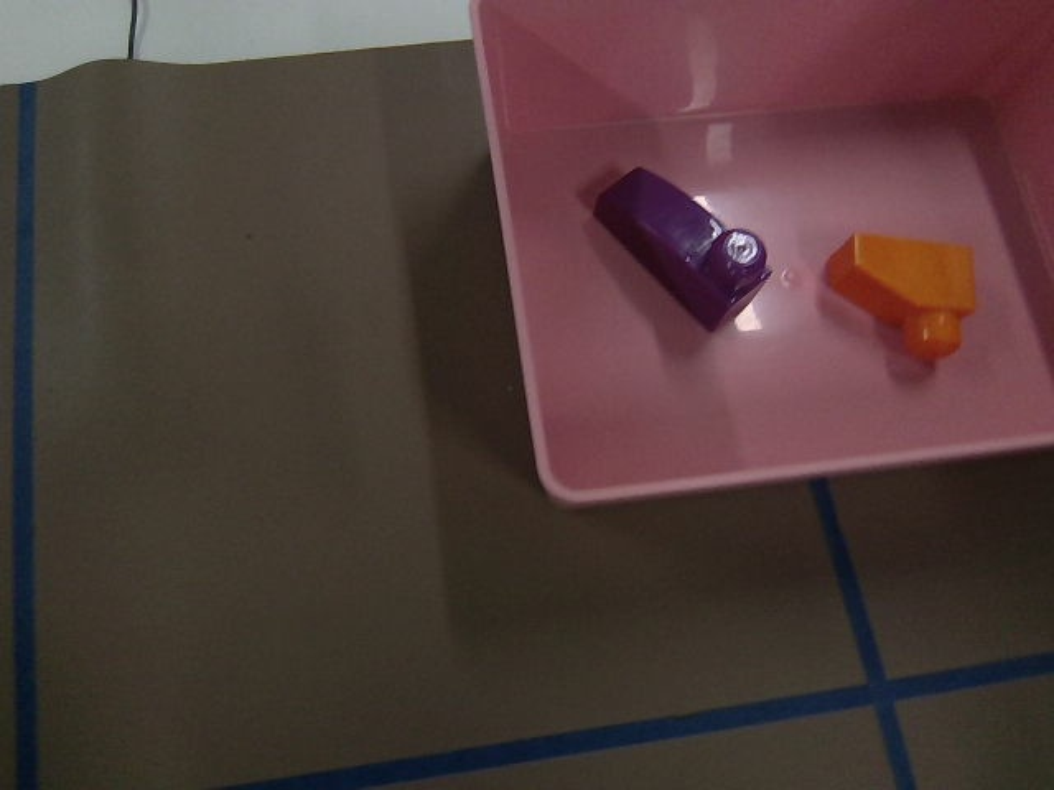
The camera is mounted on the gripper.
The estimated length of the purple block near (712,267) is 9.5 centimetres.
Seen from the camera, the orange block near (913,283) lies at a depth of 38.9 centimetres.
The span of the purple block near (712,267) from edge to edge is 4.2 centimetres.
